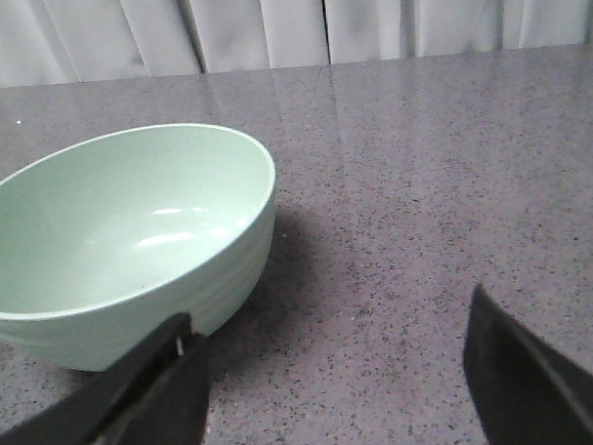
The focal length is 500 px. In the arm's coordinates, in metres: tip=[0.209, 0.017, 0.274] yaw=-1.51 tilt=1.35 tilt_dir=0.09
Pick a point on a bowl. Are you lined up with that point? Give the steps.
Bowl: at (137, 226)
Spot straight below the gripper: below the image
Offset right in the image ≈ -0.170 m
Offset up in the image ≈ 0.250 m
Image right, in the arm's axes = (cos(yaw), sin(yaw)) = (cos(-1.51), sin(-1.51)) = (0.061, -0.998)
Image up, in the arm's axes = (-sin(yaw), cos(yaw)) = (0.998, 0.061)
Move = offset right × image right + offset up × image up = -0.170 × (0.061, -0.998) + 0.250 × (0.998, 0.061) = (0.239, 0.185) m
Target = tip + move = (0.209, 0.017) + (0.239, 0.185) = (0.448, 0.202) m
Length of the move = √(0.239² + 0.185²) = 0.302 m
Lined up (within 0.02 m)? 0.302 ≥ 0.02, so no
